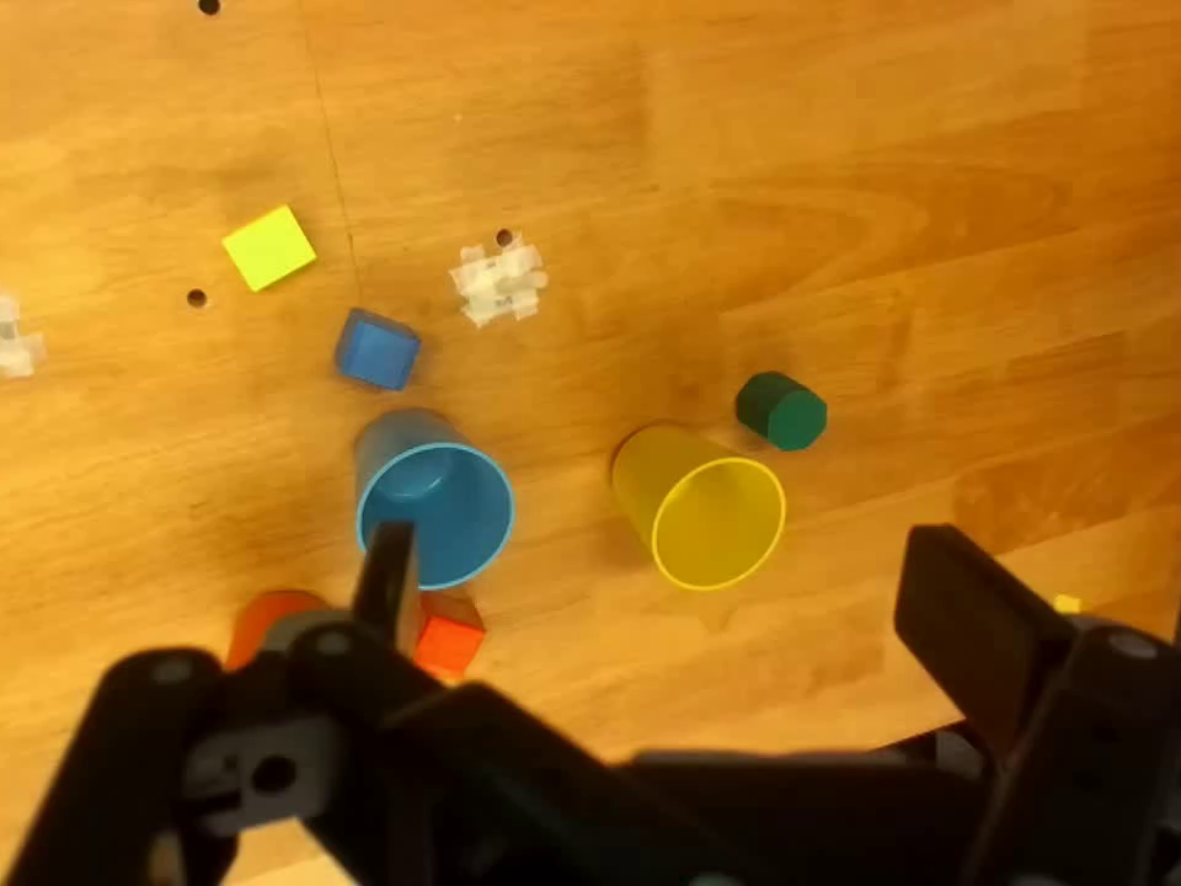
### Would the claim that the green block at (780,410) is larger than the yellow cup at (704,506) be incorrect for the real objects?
yes

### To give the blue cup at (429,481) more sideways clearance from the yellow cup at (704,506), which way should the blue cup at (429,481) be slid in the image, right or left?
left

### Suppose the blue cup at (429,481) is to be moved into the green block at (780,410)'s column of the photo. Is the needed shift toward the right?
yes

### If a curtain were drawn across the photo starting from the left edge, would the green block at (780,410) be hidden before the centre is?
no

